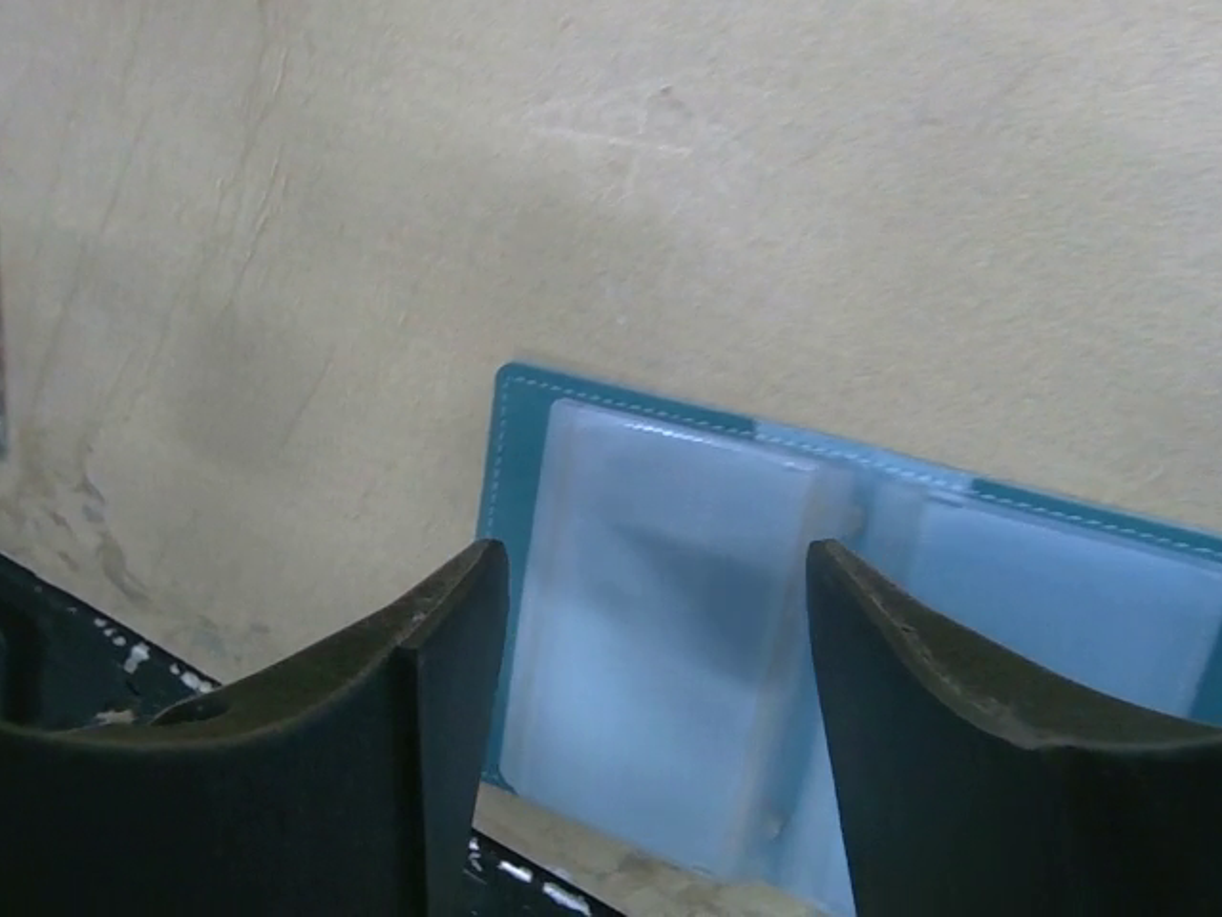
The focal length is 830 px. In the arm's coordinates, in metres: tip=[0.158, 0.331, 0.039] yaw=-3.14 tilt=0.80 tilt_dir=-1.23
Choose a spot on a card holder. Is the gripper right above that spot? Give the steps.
Card holder: pixel (657, 497)
Going straight down, the gripper lands at: (698, 526)
Offset right in the image: about -0.009 m
Offset up in the image: about 0.006 m
Image right, in the arm's axes = (cos(yaw), sin(yaw)) = (cos(-3.14), sin(-3.14)) = (-1.000, -0.002)
Image up, in the arm's axes = (-sin(yaw), cos(yaw)) = (0.002, -1.000)
Move = offset right * image right + offset up * image up = -0.009 * (-1.000, -0.002) + 0.006 * (0.002, -1.000) = (0.009, -0.006) m
Target = tip + move = (0.158, 0.331) + (0.009, -0.006) = (0.167, 0.325) m
Length of the move = sqrt(0.009^2 + (-0.006)^2) = 0.011 m
Lined up (within 0.02 m)? 0.011 < 0.02, so yes
